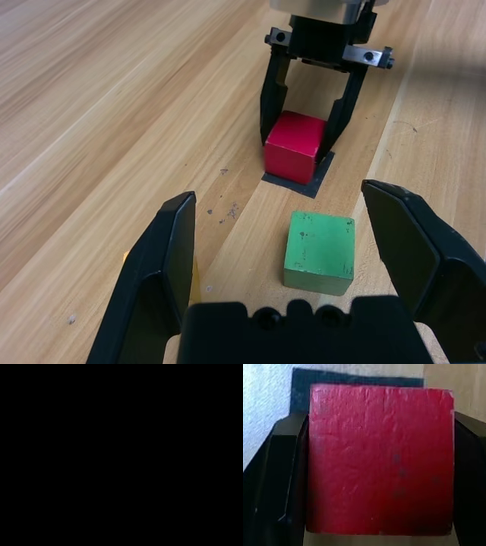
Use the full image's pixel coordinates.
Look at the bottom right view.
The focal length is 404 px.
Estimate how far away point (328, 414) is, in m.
0.107
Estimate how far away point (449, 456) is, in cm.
10.6
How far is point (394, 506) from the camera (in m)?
0.105
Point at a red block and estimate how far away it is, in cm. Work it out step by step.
Position in the image: (379, 458)
Edges: (379, 534), (382, 386)
Apparent size = √((382 - 379)² + (534 - 386)²) = 148 px
True size ≈ 3.9 cm
Distance = focal length · true size / apparent size = 404 · 3.9 / 148 = 10.6 cm
